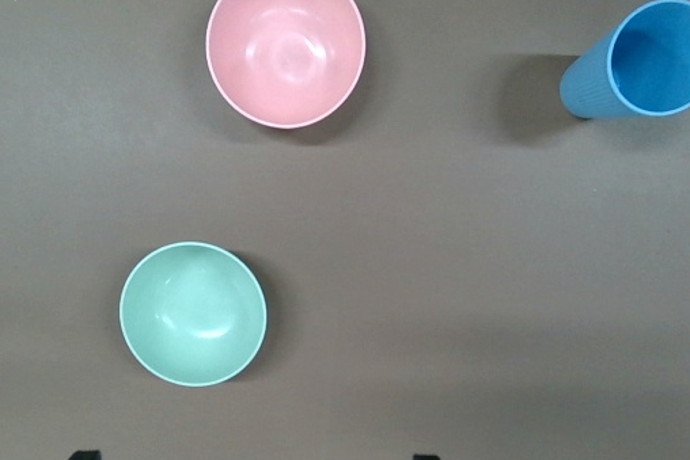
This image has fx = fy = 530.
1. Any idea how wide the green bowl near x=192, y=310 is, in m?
The green bowl near x=192, y=310: about 0.134 meters.
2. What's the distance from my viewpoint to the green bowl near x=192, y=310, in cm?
About 52.5 centimeters.
